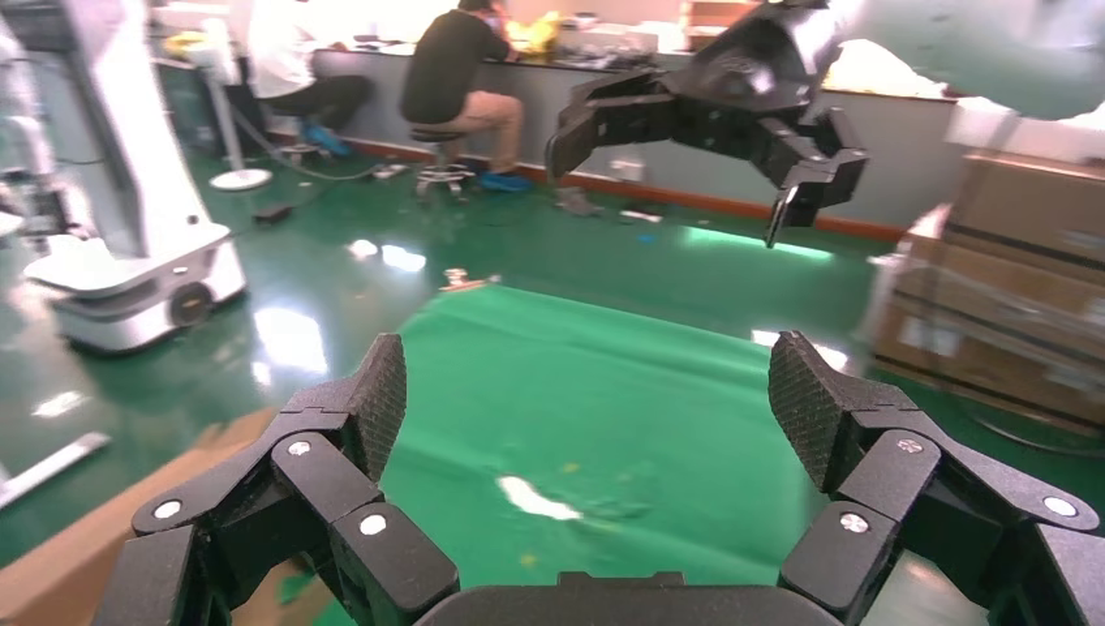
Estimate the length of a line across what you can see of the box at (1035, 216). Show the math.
Real size ≈ 26.4 cm
Endpoints: (1023, 261), (1051, 160)
Size in pixels = √((1051 − 1023)² + (261 − 160)²) = 105 px
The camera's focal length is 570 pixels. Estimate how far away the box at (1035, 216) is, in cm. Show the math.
Distance from the camera = focal length × real size / size in pixels = 570 × 26.4 / 105 = 143.3 cm
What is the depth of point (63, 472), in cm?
156.0
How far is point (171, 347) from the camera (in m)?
2.060
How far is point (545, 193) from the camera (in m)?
3.401
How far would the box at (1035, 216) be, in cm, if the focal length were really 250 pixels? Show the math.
Distance from the camera = focal length × real size / size in pixels = 250 × 26.4 / 105 = 62.9 cm
